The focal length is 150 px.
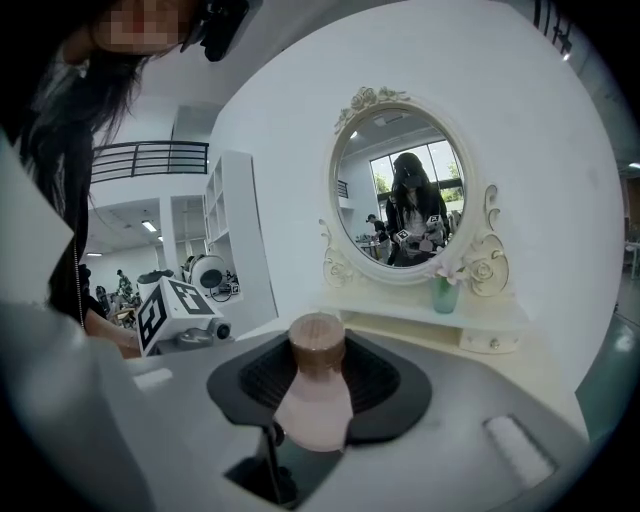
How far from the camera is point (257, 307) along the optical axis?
1084 mm

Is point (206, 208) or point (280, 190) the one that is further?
point (206, 208)

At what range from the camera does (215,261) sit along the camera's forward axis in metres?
1.037

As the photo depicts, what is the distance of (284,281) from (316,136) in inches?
34.79

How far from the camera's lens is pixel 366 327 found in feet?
1.595

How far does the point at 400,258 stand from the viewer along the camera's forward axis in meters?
0.486

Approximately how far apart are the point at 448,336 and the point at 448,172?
479 mm

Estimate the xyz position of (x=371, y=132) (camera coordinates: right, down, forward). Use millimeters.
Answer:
(186, -448, 451)

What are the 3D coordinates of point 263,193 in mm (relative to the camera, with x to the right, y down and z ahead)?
(-420, -445, 1023)

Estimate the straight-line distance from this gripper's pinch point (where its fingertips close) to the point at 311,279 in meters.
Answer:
0.697

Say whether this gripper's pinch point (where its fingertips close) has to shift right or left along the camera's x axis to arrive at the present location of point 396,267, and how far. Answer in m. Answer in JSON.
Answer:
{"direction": "right", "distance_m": 0.267}

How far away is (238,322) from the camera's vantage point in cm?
96.9

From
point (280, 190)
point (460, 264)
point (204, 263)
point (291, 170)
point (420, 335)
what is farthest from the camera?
point (204, 263)

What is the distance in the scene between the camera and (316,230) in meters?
0.692

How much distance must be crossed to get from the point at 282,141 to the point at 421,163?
760 mm

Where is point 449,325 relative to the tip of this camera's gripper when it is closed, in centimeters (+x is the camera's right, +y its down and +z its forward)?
(32.0, 12.1, 17.5)

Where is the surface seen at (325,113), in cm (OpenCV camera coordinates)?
(1.9, -60.2, 50.7)

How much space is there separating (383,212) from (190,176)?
3.529 metres

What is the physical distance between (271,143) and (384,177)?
0.805 metres

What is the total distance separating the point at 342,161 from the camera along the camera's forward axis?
547 millimetres

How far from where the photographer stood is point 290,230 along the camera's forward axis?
0.856 meters

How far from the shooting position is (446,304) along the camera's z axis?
316 mm

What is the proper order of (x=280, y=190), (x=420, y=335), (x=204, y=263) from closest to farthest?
(x=420, y=335) < (x=280, y=190) < (x=204, y=263)

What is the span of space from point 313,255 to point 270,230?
47.0 cm

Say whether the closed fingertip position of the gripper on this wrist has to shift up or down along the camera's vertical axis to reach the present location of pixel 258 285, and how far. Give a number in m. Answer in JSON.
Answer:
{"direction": "down", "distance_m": 0.188}

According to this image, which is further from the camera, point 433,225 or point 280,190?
point 280,190
